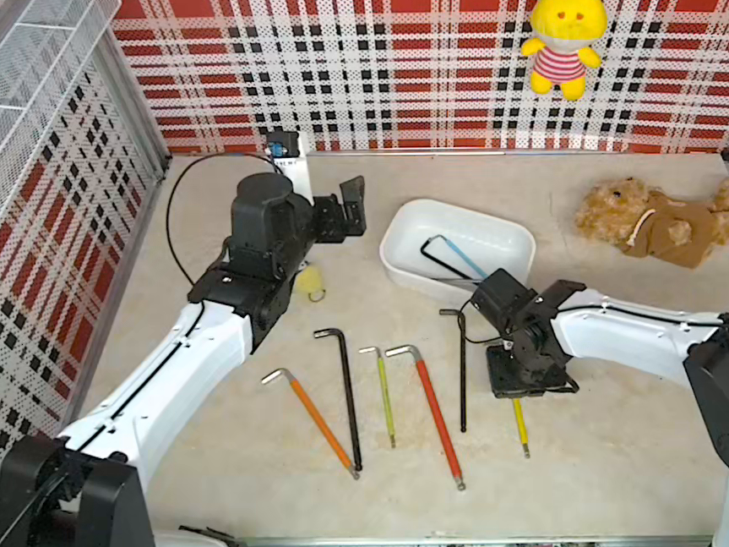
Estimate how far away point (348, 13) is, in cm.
104.7
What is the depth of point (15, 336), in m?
0.853
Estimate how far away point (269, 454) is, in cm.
87.5
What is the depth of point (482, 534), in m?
0.812
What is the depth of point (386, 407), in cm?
91.6
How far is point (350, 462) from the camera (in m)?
0.859
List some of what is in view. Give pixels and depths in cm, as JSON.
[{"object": "red handled hex key", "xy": [434, 403], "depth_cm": 91.2}, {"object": "green handled hex key", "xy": [363, 349], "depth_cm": 97.0}, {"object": "long black hex key", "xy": [355, 442], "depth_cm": 87.5}, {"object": "small grey yellow plush toy", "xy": [310, 281], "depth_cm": 102.6}, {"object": "yellow frog plush toy", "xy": [569, 13], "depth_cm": 93.1}, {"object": "orange handled hex key", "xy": [308, 404], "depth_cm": 91.5}]
